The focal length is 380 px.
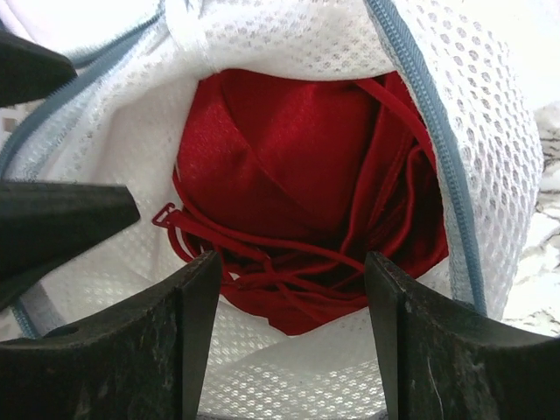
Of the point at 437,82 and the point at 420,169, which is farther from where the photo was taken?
the point at 420,169

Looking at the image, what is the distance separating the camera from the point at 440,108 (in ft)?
0.291

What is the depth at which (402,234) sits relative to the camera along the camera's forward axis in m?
0.151

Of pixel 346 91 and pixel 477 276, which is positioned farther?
pixel 346 91

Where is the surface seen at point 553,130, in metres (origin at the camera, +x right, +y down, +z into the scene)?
(0.131, -0.038, 0.171)

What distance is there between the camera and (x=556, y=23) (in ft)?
0.545

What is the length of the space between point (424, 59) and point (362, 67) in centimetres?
3.8

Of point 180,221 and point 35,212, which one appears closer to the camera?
point 35,212

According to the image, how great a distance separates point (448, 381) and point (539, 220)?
0.156m

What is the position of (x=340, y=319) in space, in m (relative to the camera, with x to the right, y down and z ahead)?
(0.026, 0.046, 0.158)

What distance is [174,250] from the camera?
0.590ft

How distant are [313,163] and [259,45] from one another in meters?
0.051

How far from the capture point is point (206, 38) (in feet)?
0.387

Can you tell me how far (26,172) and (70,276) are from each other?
47 mm

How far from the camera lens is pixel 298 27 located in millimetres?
114

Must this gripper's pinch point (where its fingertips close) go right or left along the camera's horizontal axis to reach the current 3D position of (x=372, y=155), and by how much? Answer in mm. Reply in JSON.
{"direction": "right", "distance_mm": 32}

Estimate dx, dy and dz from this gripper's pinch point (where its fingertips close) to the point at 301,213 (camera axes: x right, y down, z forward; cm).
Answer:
(0.5, -1.8, 1.3)

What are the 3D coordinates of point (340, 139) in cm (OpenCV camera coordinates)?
(2.4, -2.8, 14.9)

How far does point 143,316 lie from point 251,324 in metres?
0.091

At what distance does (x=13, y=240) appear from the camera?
0.296ft

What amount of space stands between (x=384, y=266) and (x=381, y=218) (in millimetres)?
39

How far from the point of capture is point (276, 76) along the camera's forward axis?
0.482 ft

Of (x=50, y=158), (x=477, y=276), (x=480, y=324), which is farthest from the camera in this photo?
(x=50, y=158)

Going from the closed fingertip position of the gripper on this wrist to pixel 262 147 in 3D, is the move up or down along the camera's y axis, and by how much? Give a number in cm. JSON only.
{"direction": "up", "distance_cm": 4.5}

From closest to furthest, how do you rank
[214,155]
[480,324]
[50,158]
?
[480,324] < [50,158] < [214,155]

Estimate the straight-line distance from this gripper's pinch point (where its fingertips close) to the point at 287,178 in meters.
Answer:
0.033

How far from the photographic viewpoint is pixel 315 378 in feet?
0.454
